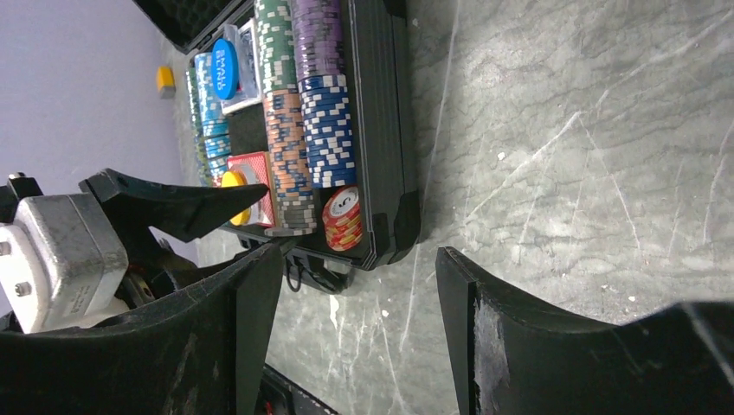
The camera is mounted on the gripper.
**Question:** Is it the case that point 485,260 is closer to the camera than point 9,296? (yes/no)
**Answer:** No.

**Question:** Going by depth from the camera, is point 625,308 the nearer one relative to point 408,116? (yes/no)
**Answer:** Yes.

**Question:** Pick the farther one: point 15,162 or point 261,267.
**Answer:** Point 15,162.

